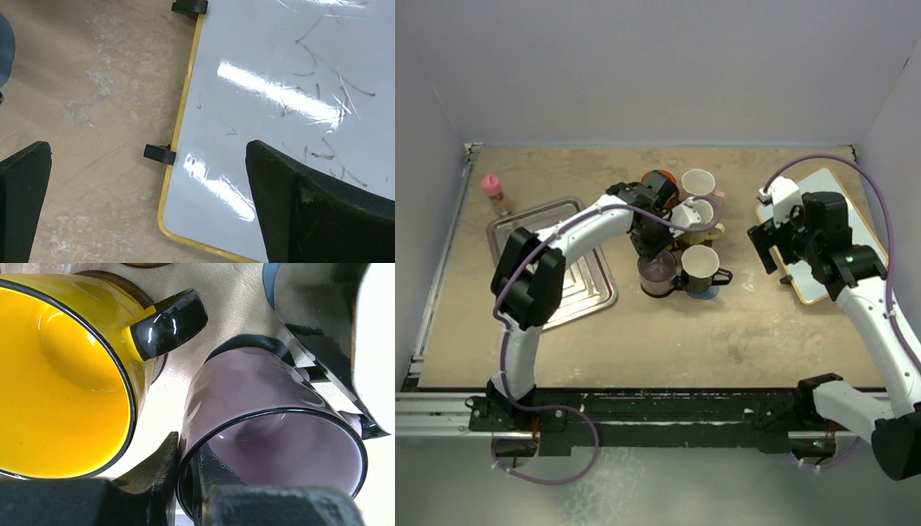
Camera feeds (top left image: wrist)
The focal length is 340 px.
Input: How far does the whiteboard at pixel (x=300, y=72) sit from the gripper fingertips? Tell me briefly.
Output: Looks like 20.8cm.
